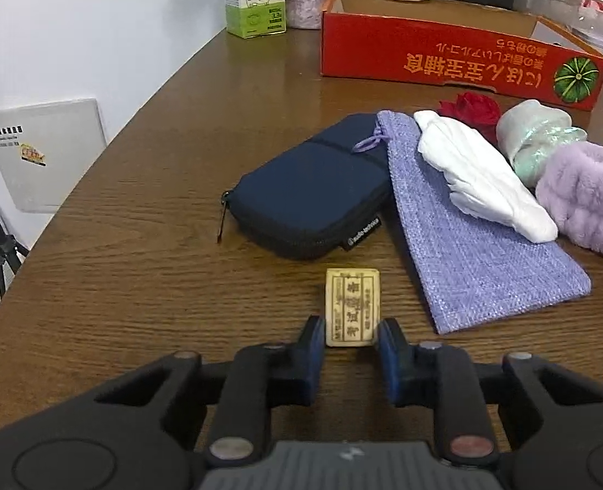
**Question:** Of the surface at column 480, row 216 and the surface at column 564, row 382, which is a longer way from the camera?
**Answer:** surface at column 480, row 216

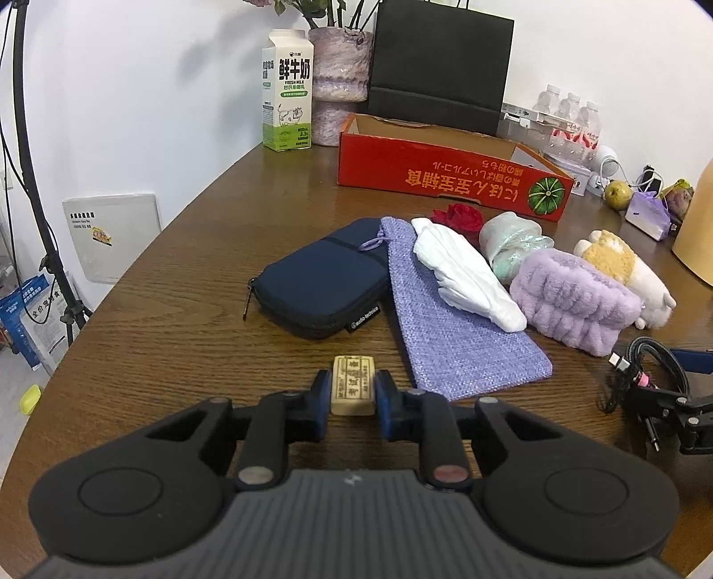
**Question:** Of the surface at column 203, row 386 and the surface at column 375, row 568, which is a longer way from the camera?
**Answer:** surface at column 203, row 386

